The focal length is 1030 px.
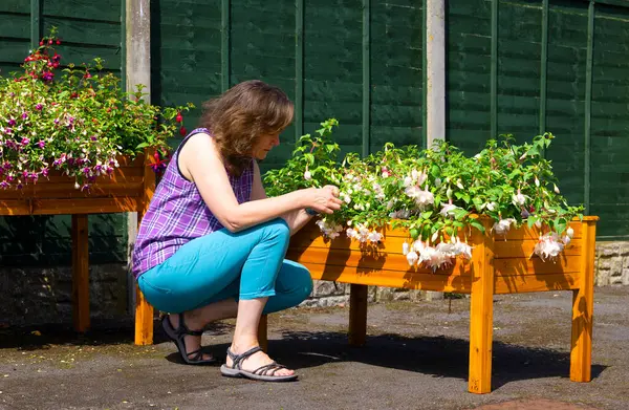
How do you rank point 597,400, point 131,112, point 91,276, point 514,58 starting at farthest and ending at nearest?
point 514,58
point 91,276
point 131,112
point 597,400

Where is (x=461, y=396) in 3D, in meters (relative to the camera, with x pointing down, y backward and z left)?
(0.79, -4.24, -0.61)

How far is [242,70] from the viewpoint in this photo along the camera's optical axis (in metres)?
7.33

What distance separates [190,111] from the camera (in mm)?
7039

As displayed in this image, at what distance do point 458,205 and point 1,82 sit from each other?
2868mm

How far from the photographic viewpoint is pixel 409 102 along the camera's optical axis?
8305 millimetres

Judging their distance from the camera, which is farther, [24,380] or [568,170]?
[568,170]

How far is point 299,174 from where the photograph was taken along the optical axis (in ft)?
16.3

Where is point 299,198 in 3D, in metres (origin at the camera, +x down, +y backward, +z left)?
(-0.03, -4.43, 0.07)

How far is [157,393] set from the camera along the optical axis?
4.23 m

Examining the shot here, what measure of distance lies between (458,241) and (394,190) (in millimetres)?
429

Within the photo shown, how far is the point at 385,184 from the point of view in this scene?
447 cm

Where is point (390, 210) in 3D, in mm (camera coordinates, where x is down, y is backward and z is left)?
(23, -4578, -339)

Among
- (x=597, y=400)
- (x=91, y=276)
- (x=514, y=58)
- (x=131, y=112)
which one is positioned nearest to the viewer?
(x=597, y=400)

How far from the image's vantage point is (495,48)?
8.88m

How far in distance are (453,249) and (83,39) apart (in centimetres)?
341

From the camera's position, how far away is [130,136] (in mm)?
5438

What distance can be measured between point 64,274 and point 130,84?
130 centimetres

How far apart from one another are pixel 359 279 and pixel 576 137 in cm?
551

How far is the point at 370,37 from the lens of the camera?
806cm

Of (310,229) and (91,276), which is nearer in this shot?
(310,229)

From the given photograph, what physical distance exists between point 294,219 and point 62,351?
5.03 ft

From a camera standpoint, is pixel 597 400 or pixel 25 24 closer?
pixel 597 400
